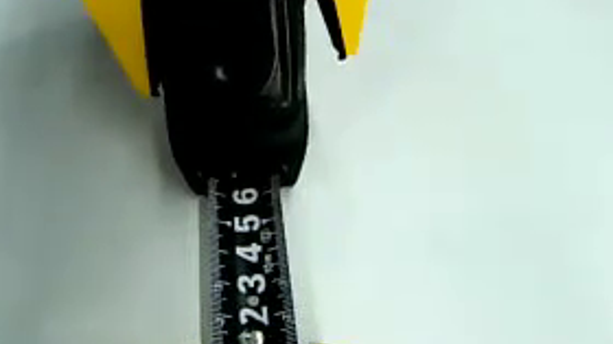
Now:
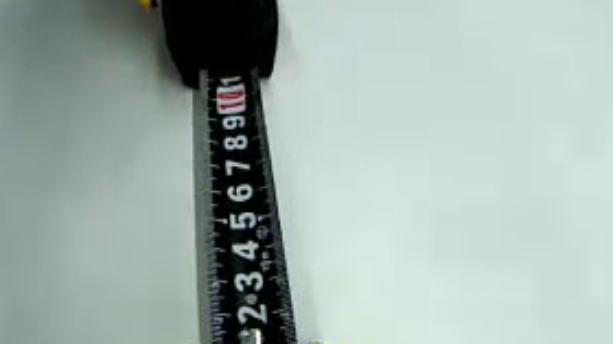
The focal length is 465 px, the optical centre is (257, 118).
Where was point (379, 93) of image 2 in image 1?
[418, 190]
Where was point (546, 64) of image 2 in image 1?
[592, 146]
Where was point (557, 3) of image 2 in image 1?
[600, 68]
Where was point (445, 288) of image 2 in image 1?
out of view
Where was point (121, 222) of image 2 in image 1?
[126, 343]
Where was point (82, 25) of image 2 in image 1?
[76, 89]
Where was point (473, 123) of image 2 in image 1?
[519, 225]
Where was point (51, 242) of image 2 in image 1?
out of view
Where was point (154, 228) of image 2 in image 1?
out of view
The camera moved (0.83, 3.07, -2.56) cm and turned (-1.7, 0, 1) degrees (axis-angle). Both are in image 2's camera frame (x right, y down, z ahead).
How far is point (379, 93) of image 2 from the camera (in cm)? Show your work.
Match in image 1: (418, 190)
Lens distortion: too large to triangulate
Depth ≈ 18.6 cm
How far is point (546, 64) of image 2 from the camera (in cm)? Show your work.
Match in image 1: (592, 146)
Lens distortion: too large to triangulate
Depth ≈ 19.2 cm
